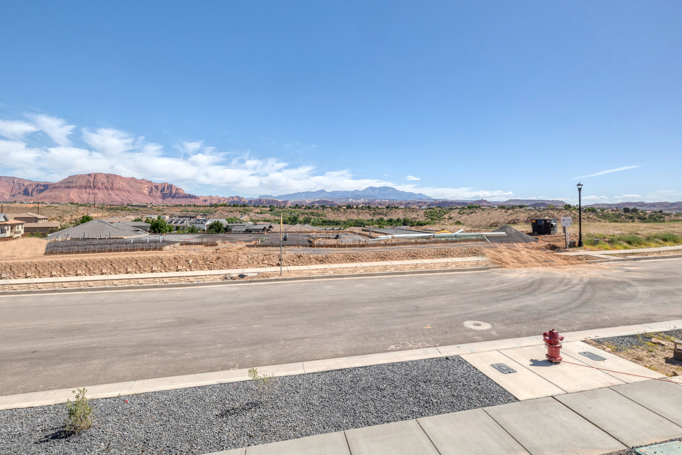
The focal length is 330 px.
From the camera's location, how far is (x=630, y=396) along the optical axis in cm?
592

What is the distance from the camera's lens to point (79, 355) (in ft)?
29.1

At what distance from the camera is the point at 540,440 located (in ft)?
16.0

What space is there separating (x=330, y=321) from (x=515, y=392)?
6.02 meters

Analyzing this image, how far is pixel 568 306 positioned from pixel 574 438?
8.91 m

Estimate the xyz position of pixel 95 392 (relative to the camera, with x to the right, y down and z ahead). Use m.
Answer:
(-4.93, 3.33, 6.84)

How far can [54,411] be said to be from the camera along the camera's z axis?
6.19m

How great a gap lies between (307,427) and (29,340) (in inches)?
382

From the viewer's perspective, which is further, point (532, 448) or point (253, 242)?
point (253, 242)

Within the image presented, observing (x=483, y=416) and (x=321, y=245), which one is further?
(x=321, y=245)

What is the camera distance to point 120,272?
20.4m

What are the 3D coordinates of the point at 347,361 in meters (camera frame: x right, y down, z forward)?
(0.16, 3.19, 7.91)

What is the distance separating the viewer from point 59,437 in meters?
5.37

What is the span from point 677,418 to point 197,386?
8572 mm

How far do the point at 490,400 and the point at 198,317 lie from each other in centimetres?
960

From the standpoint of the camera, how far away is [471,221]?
7632 cm

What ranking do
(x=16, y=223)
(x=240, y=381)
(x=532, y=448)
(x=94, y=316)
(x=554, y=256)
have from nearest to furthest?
1. (x=532, y=448)
2. (x=240, y=381)
3. (x=94, y=316)
4. (x=554, y=256)
5. (x=16, y=223)

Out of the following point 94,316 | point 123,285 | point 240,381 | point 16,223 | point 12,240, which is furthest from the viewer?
point 16,223

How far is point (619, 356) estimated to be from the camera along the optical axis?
7.70 m

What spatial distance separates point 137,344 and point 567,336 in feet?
39.7

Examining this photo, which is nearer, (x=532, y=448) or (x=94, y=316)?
(x=532, y=448)

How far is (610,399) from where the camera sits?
5.88 m

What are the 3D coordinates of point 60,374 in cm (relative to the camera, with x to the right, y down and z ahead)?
(-643, 337, 783)
